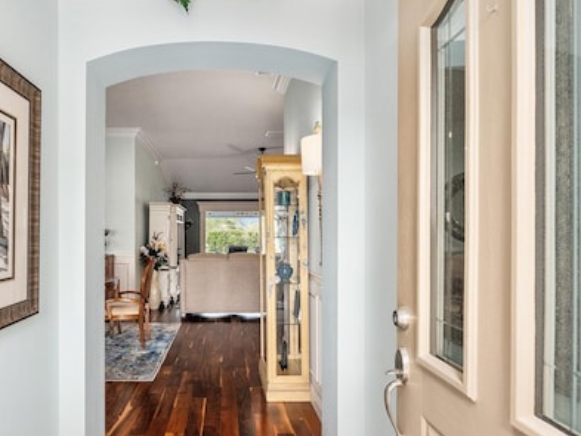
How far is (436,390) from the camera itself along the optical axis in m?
1.05

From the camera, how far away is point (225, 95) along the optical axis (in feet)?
17.0

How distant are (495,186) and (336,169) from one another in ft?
4.47

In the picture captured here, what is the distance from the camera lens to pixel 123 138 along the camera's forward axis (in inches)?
263

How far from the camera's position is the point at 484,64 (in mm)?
923

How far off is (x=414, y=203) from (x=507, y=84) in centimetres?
39

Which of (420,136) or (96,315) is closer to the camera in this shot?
(420,136)

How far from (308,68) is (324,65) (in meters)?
0.10

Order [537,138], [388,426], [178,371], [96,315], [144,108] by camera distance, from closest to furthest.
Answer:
[537,138]
[388,426]
[96,315]
[178,371]
[144,108]

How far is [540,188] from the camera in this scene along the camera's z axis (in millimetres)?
826

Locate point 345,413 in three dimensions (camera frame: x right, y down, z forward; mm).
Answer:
(238, 882, 2175)

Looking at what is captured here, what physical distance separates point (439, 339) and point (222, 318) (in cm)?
591

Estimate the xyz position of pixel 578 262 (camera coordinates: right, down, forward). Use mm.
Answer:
(437, 70, 804)

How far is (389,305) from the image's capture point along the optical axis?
1859 millimetres

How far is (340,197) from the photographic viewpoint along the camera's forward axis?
2185 mm

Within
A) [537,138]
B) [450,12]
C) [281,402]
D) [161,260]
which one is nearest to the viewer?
[537,138]

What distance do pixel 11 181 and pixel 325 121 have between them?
59.3 inches

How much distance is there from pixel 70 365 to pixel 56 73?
1311 millimetres

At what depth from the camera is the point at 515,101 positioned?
0.83 m

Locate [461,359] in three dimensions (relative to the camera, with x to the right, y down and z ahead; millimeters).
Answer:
(352, 298, 1047)

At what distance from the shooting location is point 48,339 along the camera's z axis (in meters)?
1.88

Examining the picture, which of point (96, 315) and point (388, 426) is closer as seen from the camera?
point (388, 426)

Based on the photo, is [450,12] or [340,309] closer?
[450,12]
